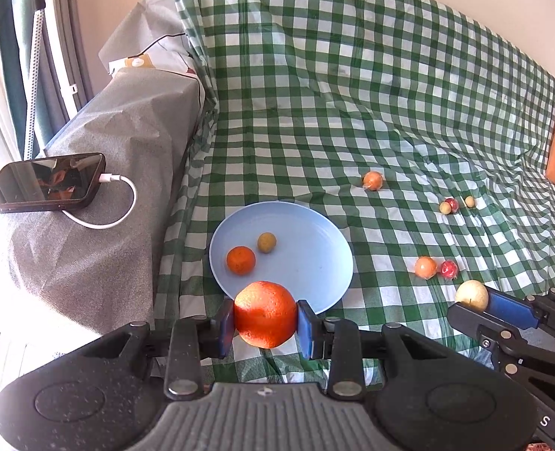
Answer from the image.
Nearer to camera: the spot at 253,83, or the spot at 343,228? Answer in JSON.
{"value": "spot at 343,228"}
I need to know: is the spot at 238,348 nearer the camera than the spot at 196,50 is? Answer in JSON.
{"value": true}
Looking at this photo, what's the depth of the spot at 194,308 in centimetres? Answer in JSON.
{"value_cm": 31.5}
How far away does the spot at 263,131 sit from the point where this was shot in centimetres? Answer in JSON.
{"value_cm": 61.9}
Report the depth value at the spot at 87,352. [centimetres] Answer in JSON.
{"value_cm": 6.4}
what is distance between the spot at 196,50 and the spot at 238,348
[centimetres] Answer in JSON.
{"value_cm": 62.0}
